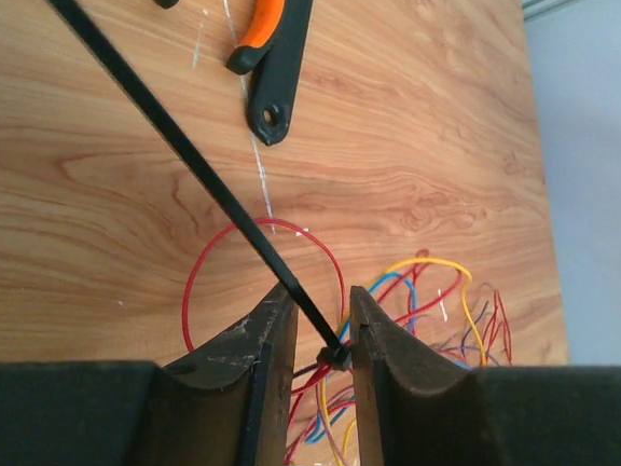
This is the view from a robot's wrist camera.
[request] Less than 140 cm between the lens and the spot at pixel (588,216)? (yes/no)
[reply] yes
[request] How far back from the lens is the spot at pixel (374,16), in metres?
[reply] About 0.299 m.
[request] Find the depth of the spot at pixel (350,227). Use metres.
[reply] Around 0.247 m.
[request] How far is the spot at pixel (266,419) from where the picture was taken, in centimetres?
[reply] Around 8.6 cm.
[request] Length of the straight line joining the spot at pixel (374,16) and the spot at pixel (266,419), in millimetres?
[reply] Approximately 292 mm.
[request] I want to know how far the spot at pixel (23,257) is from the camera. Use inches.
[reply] 5.0 in from the camera.
